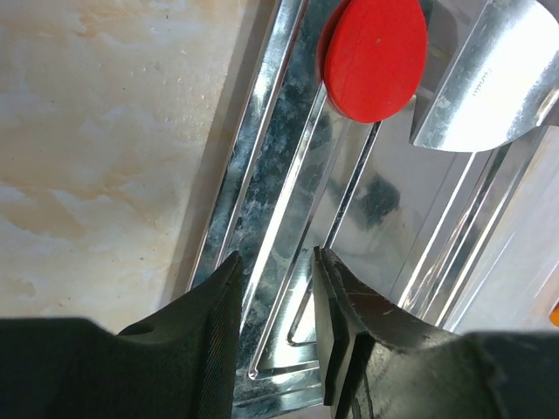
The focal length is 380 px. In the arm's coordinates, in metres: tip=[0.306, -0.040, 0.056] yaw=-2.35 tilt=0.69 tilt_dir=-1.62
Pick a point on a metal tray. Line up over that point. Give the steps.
Metal tray: at (332, 185)
Where the gripper would land: (238, 219)
Offset right in the picture ≈ 0.057 m
Offset up in the picture ≈ 0.006 m
Picture right, in the arm's axes = (cos(yaw), sin(yaw)) = (cos(-2.35), sin(-2.35)) = (-0.703, -0.711)
Picture up, in the arm's axes = (-sin(yaw), cos(yaw)) = (0.711, -0.703)
Move = offset right × picture right + offset up × picture up = 0.057 × (-0.703, -0.711) + 0.006 × (0.711, -0.703) = (-0.036, -0.045) m
New position = tip + move = (0.306, -0.040) + (-0.036, -0.045) = (0.270, -0.085) m
Distance to move = √((-0.036)² + (-0.045)²) = 0.058 m
Lined up already (within 0.02 m)? 0.058 ≥ 0.02, so no
